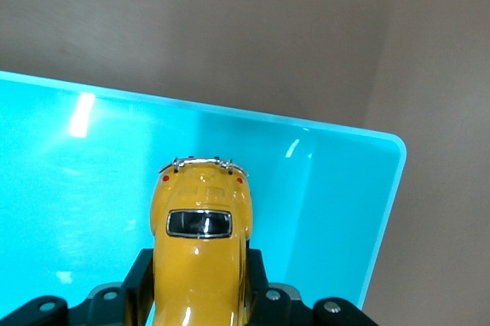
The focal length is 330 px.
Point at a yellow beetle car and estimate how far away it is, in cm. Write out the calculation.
Pixel: (202, 203)
Opposite edges: (154, 250), (245, 251)
Span in the image = sqrt((245 - 154)**2 + (251 - 250)**2) = 91 px
Actual span ~ 3.8 cm
Distance = focal length * actual span / span in the image = 330 * 3.8 / 91 = 13.8 cm
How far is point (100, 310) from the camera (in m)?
0.106
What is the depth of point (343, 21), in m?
0.279
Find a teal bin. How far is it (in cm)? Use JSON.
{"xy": [56, 161], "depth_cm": 26.1}
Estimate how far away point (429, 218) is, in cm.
33.6
